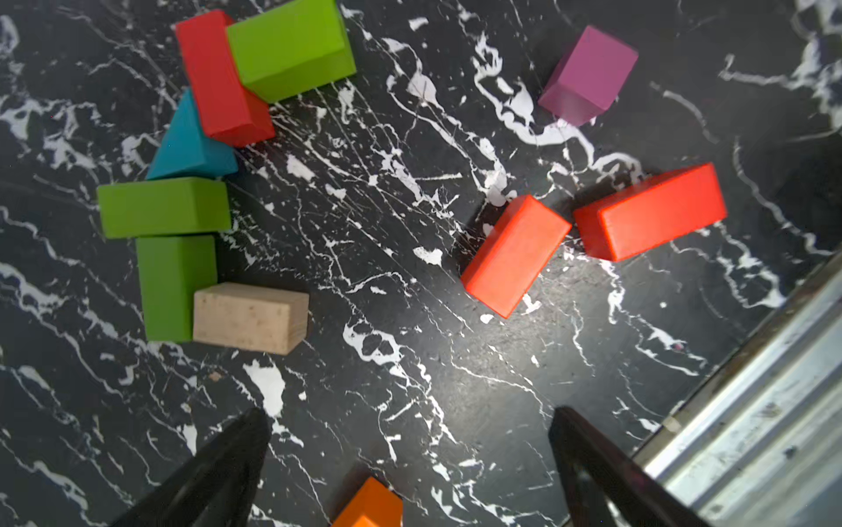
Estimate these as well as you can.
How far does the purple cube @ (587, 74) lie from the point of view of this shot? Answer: about 14.6 centimeters
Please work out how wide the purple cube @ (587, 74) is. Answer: about 3.2 centimeters
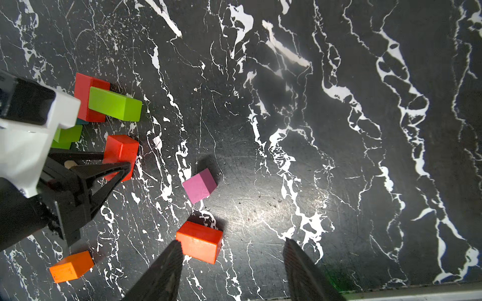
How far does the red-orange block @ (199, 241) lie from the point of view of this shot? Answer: about 22.3 centimeters
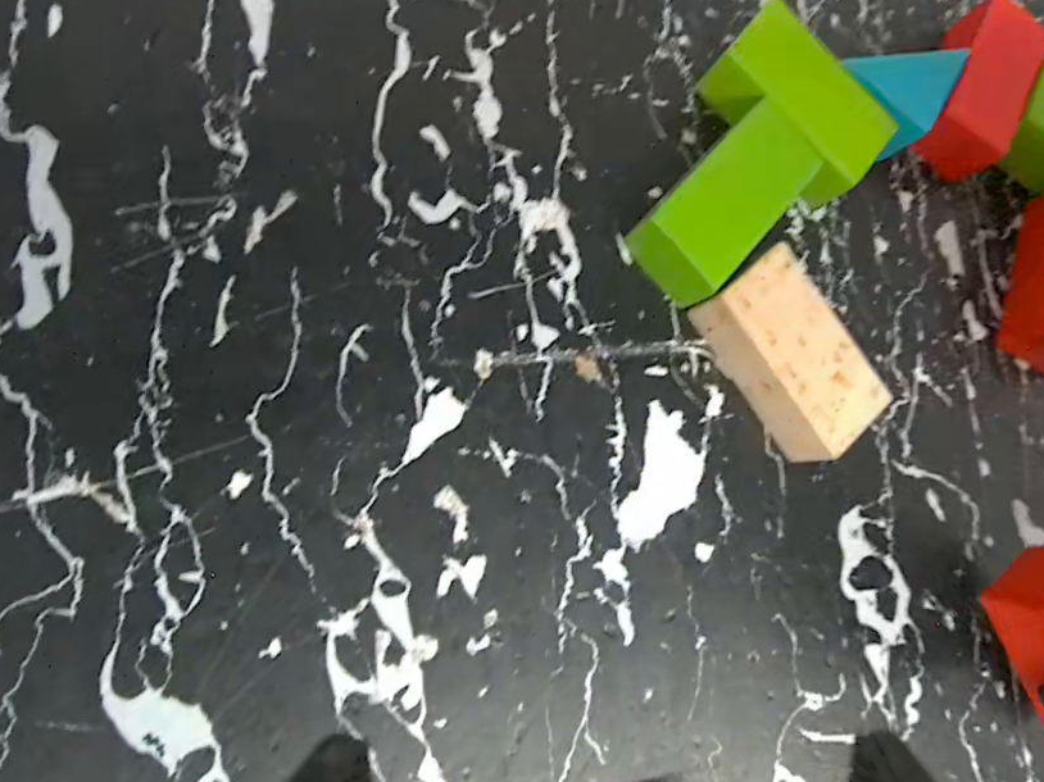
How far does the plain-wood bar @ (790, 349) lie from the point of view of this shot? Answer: about 26.3 centimeters
